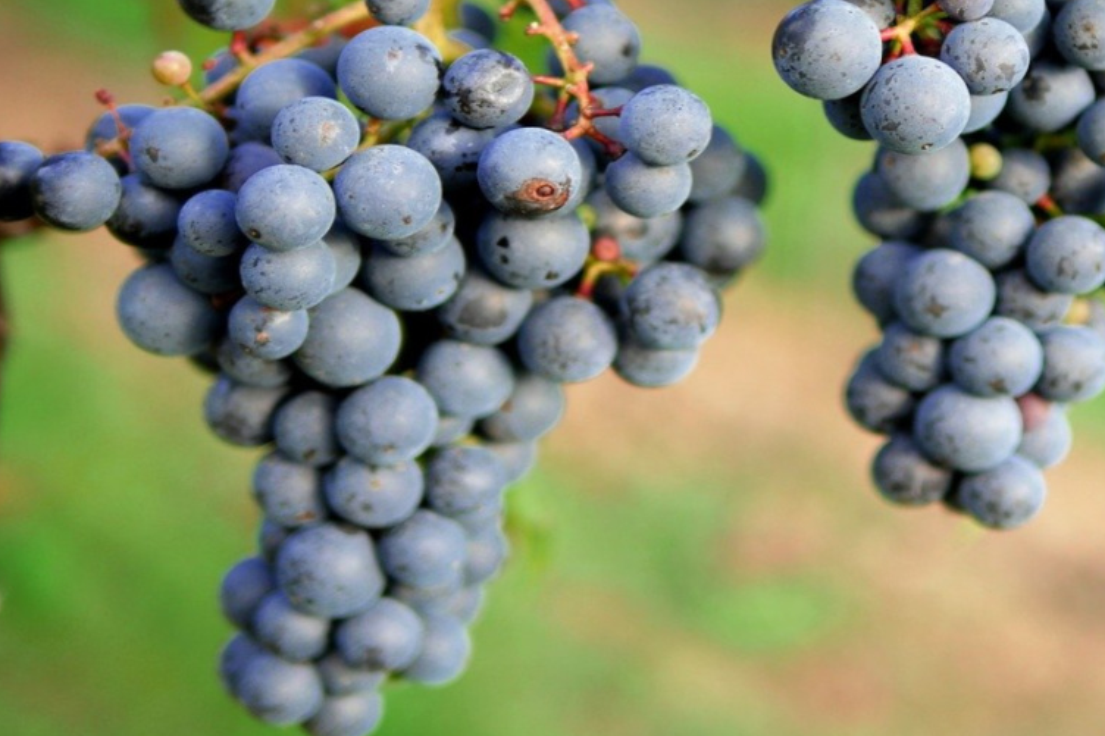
how long is the single grape seen at x=532, y=247
(in cm) Leave out the unit.
1.3
From the camera, how far is the grape bunch on right seen at x=1085, y=66? (in cm) Leave out the unit.
27.5
I'd like the distance from the camera to the single grape seen at x=532, y=247. (in cm) Leave out the unit.
26.5
Between the grape bunch on right seen at x=1085, y=66 and the single grape seen at x=532, y=247, what's the distance? (in cm) Leave out the unit.
7.2
